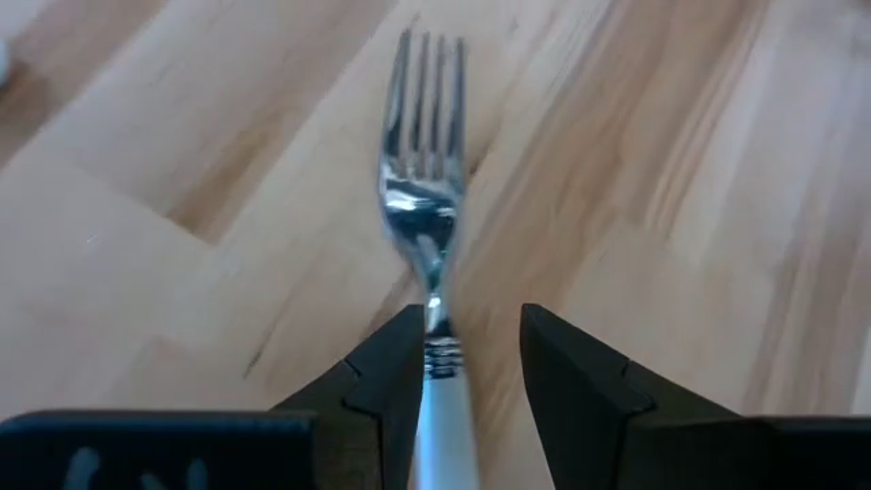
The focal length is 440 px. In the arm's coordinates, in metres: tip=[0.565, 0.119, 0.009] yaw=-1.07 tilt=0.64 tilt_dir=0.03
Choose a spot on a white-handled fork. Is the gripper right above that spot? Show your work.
White-handled fork: at (429, 259)
Going straight down, the gripper lands at: (464, 326)
Offset right in the image ≈ -0.011 m
Offset up in the image ≈ 0.017 m
Image right, in the arm's axes = (cos(yaw), sin(yaw)) = (cos(-1.07), sin(-1.07)) = (0.480, -0.877)
Image up, in the arm's axes = (-sin(yaw), cos(yaw)) = (0.877, 0.480)
Move = offset right × image right + offset up × image up = -0.011 × (0.480, -0.877) + 0.017 × (0.877, 0.480) = (0.010, 0.018) m
New position = tip + move = (0.565, 0.119) + (0.010, 0.018) = (0.575, 0.137) m
Length of the move = √(0.010² + 0.018²) = 0.021 m
Lined up (within 0.02 m)? 0.021 ≥ 0.02, so no
